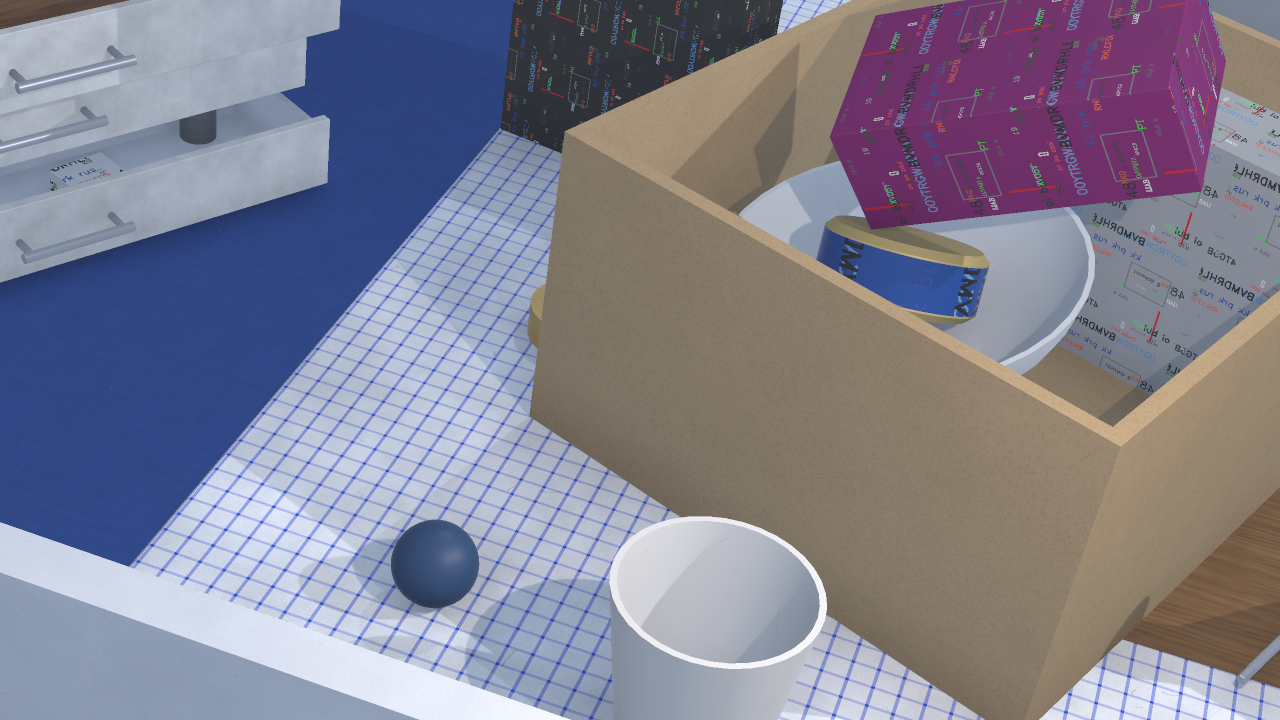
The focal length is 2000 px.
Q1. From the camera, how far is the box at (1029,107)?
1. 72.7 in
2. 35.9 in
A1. 2. 35.9 in

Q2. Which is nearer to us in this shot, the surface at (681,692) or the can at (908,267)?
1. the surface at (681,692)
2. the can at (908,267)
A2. 1. the surface at (681,692)

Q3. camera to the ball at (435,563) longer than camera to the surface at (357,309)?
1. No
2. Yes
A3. 1. No

